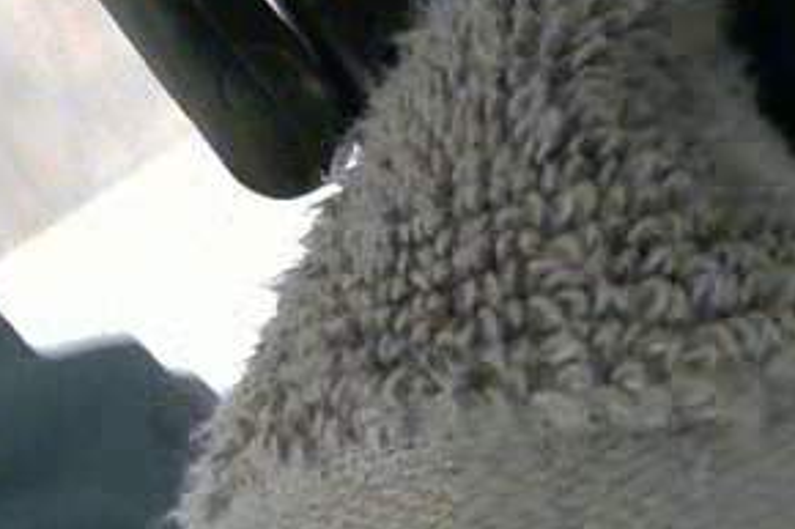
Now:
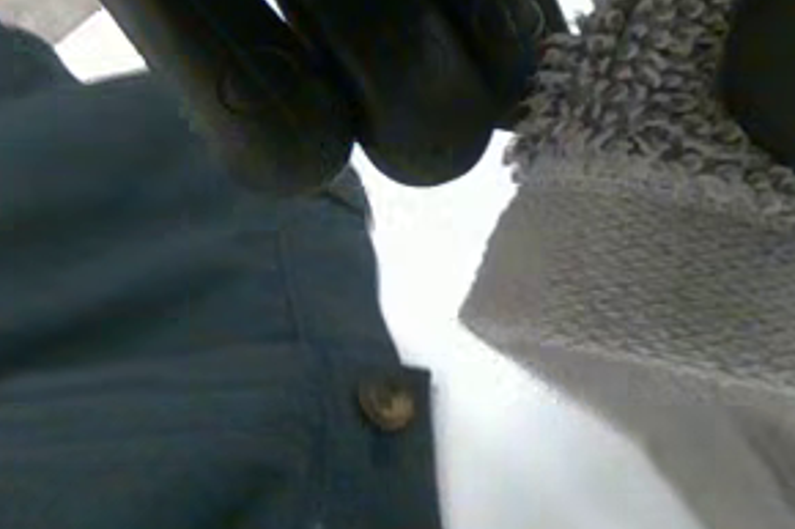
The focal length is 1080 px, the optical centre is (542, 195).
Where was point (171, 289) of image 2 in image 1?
out of view
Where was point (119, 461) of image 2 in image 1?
out of view
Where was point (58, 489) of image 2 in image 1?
out of view
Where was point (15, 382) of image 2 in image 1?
out of view
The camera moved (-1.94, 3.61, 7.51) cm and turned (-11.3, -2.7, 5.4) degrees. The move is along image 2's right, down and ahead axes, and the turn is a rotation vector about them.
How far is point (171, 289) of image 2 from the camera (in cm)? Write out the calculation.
Same point in image 1: out of view, so can't triangulate
Depth ~ 32.4 cm
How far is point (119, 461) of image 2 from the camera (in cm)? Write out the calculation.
Same point in image 1: out of view, so can't triangulate
Depth ~ 25.9 cm
